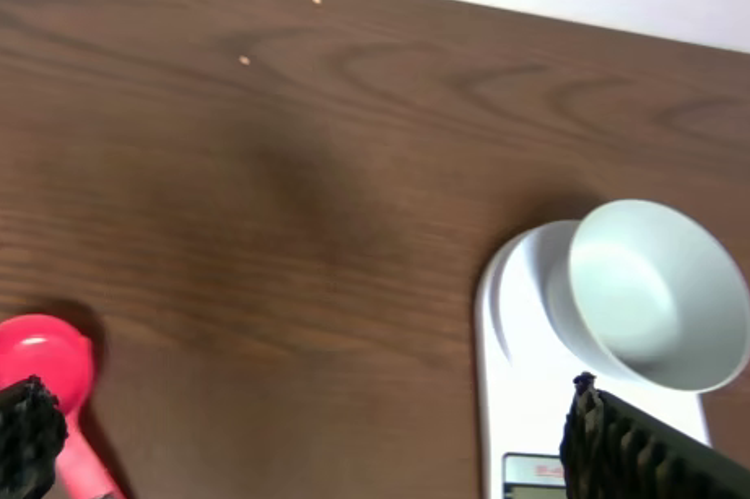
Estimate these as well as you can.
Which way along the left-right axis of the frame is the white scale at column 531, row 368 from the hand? Right
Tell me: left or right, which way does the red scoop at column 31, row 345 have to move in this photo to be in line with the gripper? Right
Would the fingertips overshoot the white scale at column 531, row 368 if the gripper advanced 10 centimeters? No
